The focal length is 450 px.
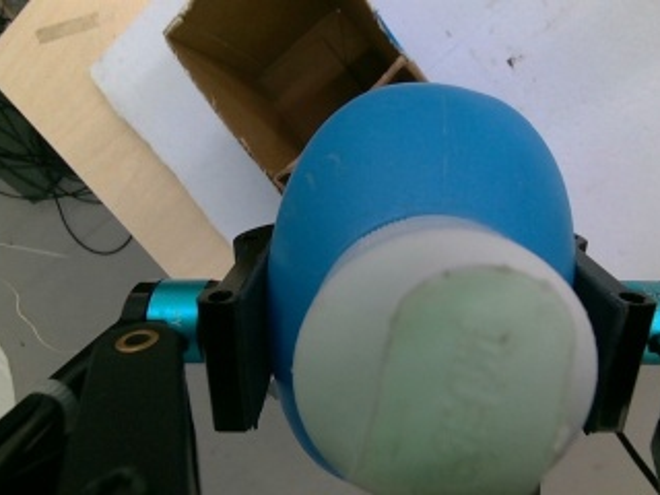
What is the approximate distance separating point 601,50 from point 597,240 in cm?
16.1

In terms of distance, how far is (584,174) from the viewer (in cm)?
37.4

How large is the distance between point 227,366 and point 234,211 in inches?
14.69

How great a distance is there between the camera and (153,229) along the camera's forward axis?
48.4cm

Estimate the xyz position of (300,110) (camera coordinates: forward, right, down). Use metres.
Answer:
(0.400, -0.026, -0.122)

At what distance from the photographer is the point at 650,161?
36.2 cm

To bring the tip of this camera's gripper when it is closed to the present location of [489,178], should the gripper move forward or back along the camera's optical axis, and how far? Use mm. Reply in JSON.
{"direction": "back", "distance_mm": 30}

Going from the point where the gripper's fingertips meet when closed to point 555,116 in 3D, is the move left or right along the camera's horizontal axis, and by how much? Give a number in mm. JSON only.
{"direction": "right", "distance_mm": 175}

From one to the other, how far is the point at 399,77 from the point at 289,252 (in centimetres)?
17.5

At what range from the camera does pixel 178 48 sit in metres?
0.25

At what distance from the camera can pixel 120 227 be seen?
54.02 inches

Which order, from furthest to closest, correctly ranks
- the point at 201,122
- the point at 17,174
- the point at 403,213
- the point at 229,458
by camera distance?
the point at 229,458 > the point at 17,174 > the point at 201,122 > the point at 403,213

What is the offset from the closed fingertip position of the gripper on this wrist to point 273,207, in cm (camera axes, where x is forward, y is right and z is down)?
(32.2, -7.2, -4.5)

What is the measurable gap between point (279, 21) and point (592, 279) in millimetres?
315

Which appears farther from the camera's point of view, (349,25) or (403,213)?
(349,25)

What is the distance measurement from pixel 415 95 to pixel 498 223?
3.1 cm

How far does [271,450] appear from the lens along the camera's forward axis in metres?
1.43

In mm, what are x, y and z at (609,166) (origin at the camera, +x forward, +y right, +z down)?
(368, 243, -71)

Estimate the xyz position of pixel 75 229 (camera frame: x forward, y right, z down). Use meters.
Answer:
(1.400, -0.764, -0.053)

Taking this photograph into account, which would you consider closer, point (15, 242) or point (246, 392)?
point (246, 392)

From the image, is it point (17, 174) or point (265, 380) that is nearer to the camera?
point (265, 380)

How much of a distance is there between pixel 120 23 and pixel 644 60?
1.531 ft

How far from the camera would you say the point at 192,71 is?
9.75 inches

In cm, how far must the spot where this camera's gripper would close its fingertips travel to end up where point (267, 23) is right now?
27.4

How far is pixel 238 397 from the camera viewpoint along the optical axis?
8.2 cm

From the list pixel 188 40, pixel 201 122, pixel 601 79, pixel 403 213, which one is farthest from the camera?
pixel 201 122

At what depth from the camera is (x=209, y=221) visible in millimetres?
470
